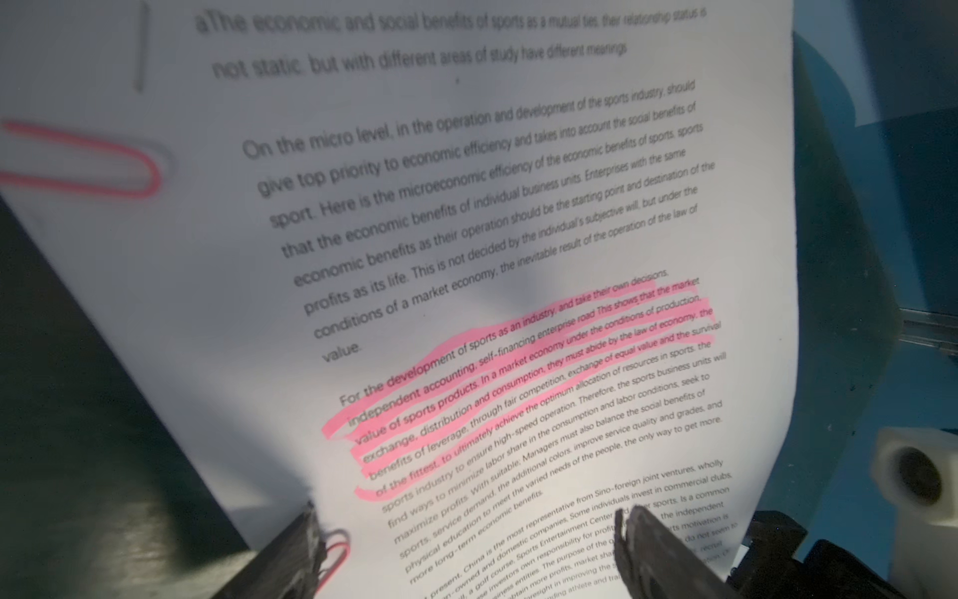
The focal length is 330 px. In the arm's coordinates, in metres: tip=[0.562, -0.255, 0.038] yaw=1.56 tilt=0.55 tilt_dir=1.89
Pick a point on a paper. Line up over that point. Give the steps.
Paper: at (440, 306)
Spot straight below the gripper: (441, 470)
Offset right in the picture ≈ 0.000 m
Offset up in the picture ≈ 0.053 m
Picture right, in the arm's axes = (cos(yaw), sin(yaw)) = (cos(1.56), sin(1.56)) = (0.011, 1.000)
Picture up, in the arm's axes = (-sin(yaw), cos(yaw)) = (-1.000, 0.011)
Move = offset right * picture right + offset up * picture up = 0.000 * (0.011, 1.000) + 0.053 * (-1.000, 0.011) = (-0.053, 0.001) m
Target = tip + move = (0.562, -0.255) + (-0.053, 0.001) = (0.509, -0.254) m
Length of the move = sqrt((-0.053)^2 + 0.001^2) = 0.053 m
Lined up to begin with (within 0.02 m)? 0.053 >= 0.02, so no
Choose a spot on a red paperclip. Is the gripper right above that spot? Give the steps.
Red paperclip: at (91, 144)
Spot straight below the gripper: (441, 470)
Offset right in the picture ≈ -0.062 m
Offset up in the picture ≈ 0.088 m
Picture right, in the arm's axes = (cos(yaw), sin(yaw)) = (cos(1.56), sin(1.56)) = (0.011, 1.000)
Picture up, in the arm's axes = (-sin(yaw), cos(yaw)) = (-1.000, 0.011)
Move = offset right * picture right + offset up * picture up = -0.062 * (0.011, 1.000) + 0.088 * (-1.000, 0.011) = (-0.089, -0.061) m
Target = tip + move = (0.562, -0.255) + (-0.089, -0.061) = (0.473, -0.316) m
Length of the move = sqrt((-0.089)^2 + (-0.061)^2) = 0.108 m
Lined up (within 0.02 m)? 0.108 >= 0.02, so no
